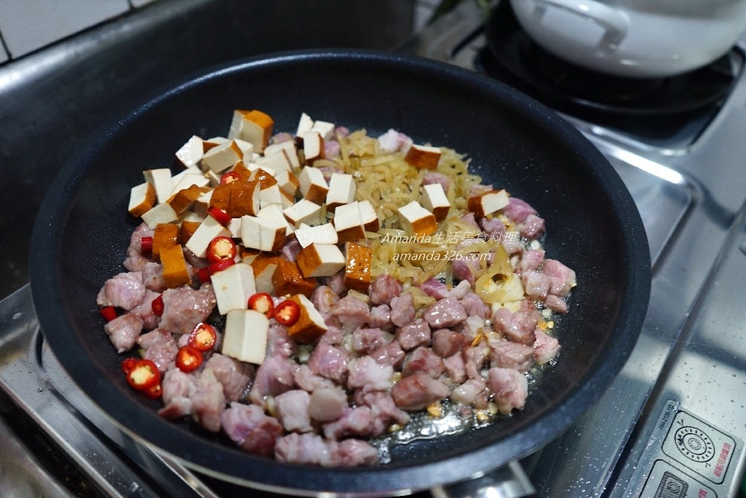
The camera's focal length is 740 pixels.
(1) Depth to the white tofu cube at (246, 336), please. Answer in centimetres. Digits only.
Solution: 35.3
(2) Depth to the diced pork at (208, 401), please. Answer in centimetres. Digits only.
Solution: 33.3
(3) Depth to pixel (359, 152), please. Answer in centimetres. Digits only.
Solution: 46.7
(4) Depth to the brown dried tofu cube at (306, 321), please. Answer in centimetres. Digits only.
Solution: 35.9
